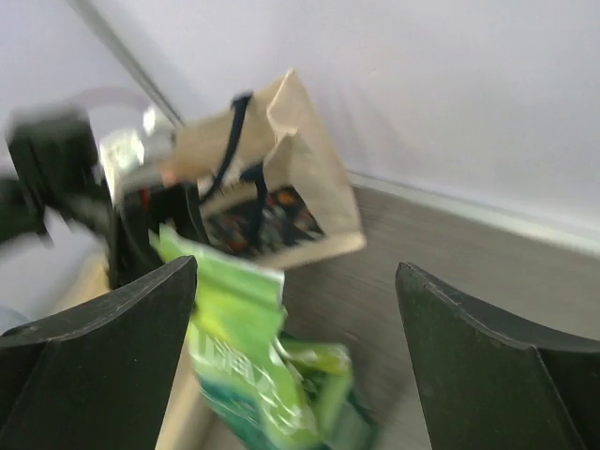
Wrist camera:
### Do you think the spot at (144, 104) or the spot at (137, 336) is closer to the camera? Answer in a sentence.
The spot at (137, 336) is nearer.

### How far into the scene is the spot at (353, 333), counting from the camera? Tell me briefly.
Somewhere near 0.513m.

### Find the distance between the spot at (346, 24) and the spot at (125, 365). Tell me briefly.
roughly 0.466m

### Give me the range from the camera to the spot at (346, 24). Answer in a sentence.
The depth is 0.449m.

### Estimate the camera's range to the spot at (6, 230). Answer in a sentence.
I'd estimate 0.351m.

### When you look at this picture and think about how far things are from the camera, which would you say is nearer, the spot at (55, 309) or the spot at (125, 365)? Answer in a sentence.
The spot at (125, 365) is the nearer one.

